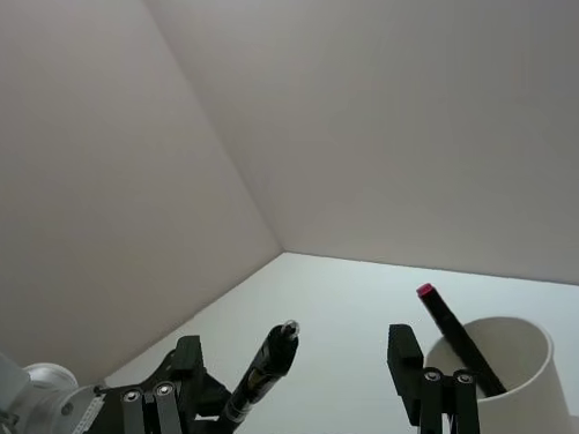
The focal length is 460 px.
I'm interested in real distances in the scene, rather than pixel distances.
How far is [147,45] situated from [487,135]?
0.682 m

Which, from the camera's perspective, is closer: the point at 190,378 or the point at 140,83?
the point at 190,378

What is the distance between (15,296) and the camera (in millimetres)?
816

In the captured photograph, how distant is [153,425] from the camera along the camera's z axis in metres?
0.135

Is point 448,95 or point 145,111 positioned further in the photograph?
point 145,111

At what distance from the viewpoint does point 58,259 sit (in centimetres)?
84.7

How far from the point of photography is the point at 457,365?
1.158 feet

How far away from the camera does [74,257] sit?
2.828 feet

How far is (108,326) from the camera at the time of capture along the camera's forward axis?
906mm

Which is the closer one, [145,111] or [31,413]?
[31,413]

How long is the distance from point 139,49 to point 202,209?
348mm

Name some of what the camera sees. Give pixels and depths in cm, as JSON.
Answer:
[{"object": "pen", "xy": [269, 366], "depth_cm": 16.8}]

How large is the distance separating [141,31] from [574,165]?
2.586 feet

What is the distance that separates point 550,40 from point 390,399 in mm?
391

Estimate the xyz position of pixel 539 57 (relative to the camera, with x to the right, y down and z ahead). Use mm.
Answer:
(229, -147, 415)

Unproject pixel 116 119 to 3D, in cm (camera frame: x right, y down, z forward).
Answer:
(-33.8, -19.0, 87.7)

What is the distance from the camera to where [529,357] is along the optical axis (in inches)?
13.41

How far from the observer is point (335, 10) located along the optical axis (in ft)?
1.860
